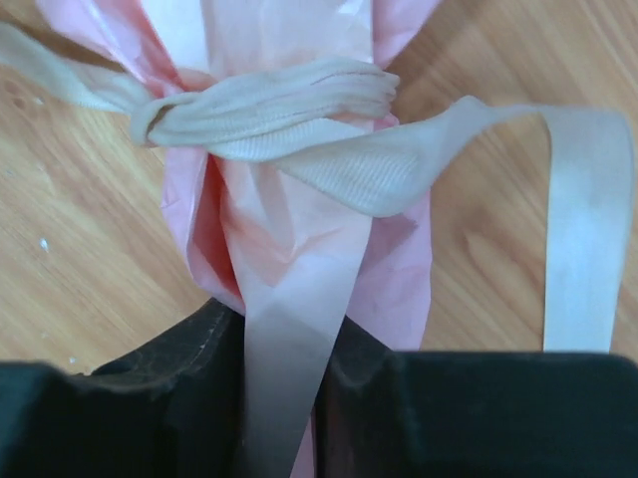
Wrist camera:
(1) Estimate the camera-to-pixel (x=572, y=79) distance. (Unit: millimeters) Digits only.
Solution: 146
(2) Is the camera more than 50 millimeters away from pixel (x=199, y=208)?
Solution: Yep.
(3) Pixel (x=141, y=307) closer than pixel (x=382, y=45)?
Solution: Nope.
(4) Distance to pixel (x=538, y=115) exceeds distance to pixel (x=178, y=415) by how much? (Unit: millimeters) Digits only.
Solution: 85
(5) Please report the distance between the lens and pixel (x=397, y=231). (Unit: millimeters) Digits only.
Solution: 146
